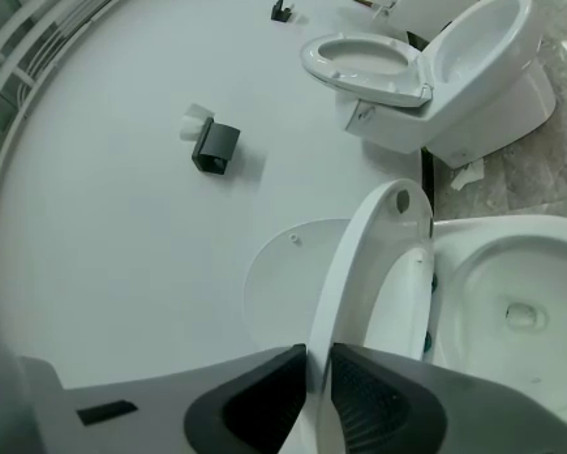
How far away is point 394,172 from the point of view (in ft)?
2.788

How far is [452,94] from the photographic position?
39.4 centimetres

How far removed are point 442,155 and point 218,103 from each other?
104.8 centimetres

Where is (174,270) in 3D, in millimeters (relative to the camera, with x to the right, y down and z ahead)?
(-409, 150, 686)

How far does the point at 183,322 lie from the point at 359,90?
0.987 m

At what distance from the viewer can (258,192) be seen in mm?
771

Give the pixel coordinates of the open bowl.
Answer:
[540,303]

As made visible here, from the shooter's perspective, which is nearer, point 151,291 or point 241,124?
point 151,291

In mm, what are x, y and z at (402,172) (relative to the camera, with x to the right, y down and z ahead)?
(578, -289, 855)

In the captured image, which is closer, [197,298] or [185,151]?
[197,298]

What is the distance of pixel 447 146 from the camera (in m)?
0.648

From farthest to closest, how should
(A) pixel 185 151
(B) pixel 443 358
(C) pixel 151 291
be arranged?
(A) pixel 185 151
(C) pixel 151 291
(B) pixel 443 358

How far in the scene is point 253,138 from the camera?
80.7 centimetres

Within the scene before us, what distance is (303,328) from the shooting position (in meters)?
0.382

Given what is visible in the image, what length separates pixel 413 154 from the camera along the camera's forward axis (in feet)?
2.903

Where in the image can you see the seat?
(355, 269)

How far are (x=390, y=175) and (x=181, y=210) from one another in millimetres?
919

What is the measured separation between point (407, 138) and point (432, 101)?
17.3 centimetres

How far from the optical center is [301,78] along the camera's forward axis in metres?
0.889
